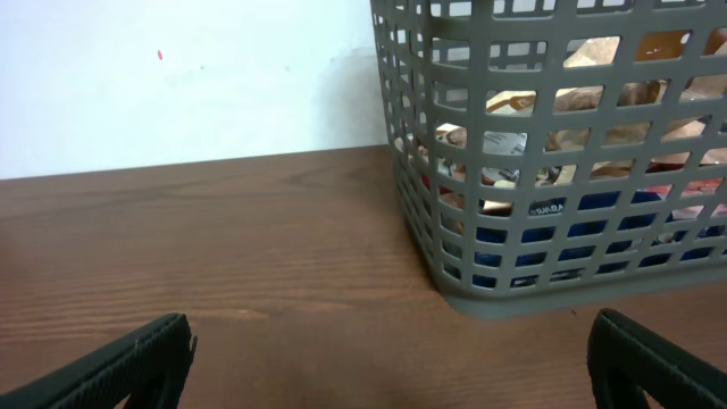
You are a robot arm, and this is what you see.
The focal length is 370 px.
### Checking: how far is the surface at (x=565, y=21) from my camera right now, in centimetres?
It's 15.9 cm away.

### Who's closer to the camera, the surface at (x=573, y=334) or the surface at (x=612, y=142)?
The surface at (x=612, y=142) is nearer.

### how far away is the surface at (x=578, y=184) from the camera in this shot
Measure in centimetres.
21.6 cm or so.

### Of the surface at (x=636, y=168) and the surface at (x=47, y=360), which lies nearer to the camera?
Pretty sure it's the surface at (x=636, y=168).

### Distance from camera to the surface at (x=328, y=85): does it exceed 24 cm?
Yes.

